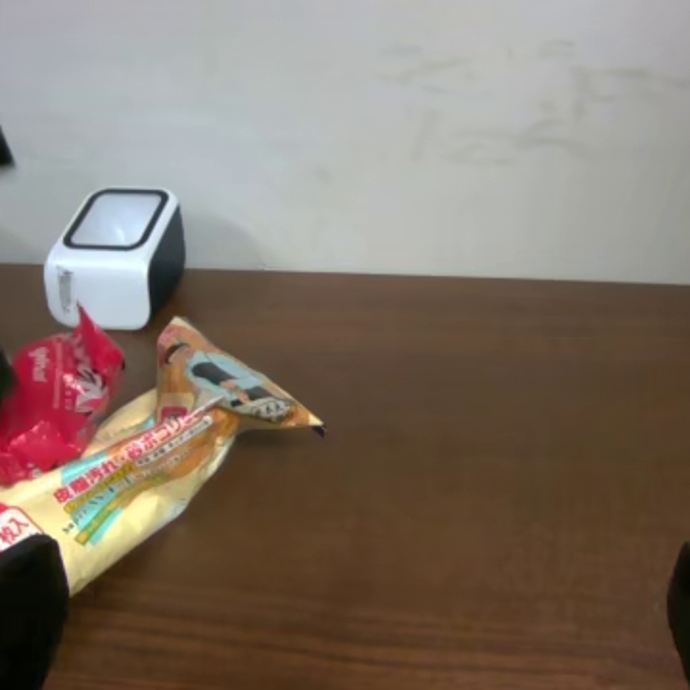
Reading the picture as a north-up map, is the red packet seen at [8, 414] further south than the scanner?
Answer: yes
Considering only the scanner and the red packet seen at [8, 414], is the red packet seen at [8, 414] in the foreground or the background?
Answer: the foreground
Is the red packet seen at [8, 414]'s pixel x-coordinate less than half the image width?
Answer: yes
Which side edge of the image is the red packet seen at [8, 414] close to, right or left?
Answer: left
